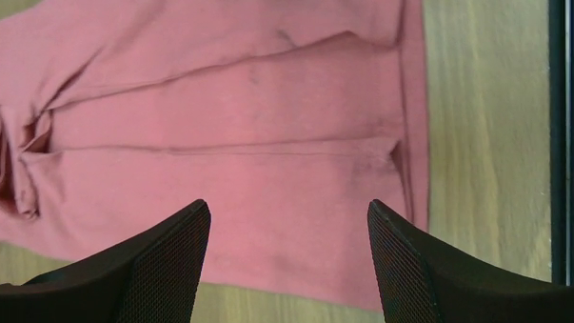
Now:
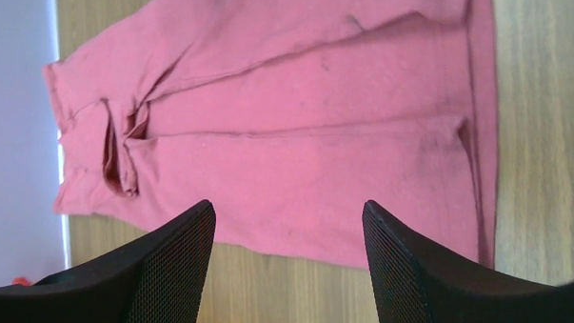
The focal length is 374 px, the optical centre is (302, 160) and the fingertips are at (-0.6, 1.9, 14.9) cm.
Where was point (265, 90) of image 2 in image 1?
[188, 103]
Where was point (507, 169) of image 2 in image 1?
[438, 192]
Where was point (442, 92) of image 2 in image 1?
[374, 112]
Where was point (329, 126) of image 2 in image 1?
[259, 144]
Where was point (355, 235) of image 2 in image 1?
[287, 260]
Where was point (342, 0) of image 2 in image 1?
[273, 13]
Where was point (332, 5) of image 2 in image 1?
[263, 17]
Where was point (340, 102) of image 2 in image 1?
[270, 119]
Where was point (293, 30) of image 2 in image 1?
[220, 40]
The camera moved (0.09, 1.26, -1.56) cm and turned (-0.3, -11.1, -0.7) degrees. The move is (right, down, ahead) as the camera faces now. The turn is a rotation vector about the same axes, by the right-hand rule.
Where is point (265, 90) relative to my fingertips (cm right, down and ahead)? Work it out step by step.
In image 1: (188, 103)
Lens distortion: small
Corrected for the turn = (188, 103) rotated by (0.3, 11.1, 0.7) degrees = (264, 102)
Parallax in y = 102 - 90 = 12 px
Pixels from centre = 102 - 160 = -58 px
Depth = (focal length × move down - pixels from centre × move ahead) / parallax = (374 × 1.26 - (-58) × (-1.56)) / 12 = (471.24 - 90.48) / 12 = 380.76 / 12 = 31.7 cm
Right of the camera = (x - centre x) × depth / focal length = (265 - 302) × 31.7 / 374 = -3.1 cm
Down from the camera = (y - centre y) × depth / focal length = (90 - 160) × 31.7 / 374 = -5.9 cm
Offset = (right, down, depth) - fingertips = (-3.1, -5.9, 31.7) - (-0.6, 1.9, 14.9) = (-2.5, -7.8, 16.8) cm
Between the fingers? no
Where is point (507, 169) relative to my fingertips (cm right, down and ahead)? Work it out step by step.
In image 1: (438, 192)
Lens distortion: small
Corrected for the turn = (438, 192) rotated by (0.3, 11.1, 0.7) degrees = (527, 195)
Parallax in y = 195 - 169 = 26 px
Pixels from centre = 195 - 160 = 35 px
Depth = (focal length × move down - pixels from centre × move ahead) / parallax = (374 × 1.26 - 35 × (-1.56)) / 26 = (471.24 - (-54.6)) / 26 = 525.84 / 26 = 20.2 cm
Right of the camera = (x - centre x) × depth / focal length = (507 - 302) × 20.2 / 374 = 11.1 cm
Down from the camera = (y - centre y) × depth / focal length = (169 - 160) × 20.2 / 374 = 0.5 cm
Offset = (right, down, depth) - fingertips = (11.1, 0.5, 20.2) - (-0.6, 1.9, 14.9) = (11.7, -1.4, 5.3) cm
Between the fingers? no
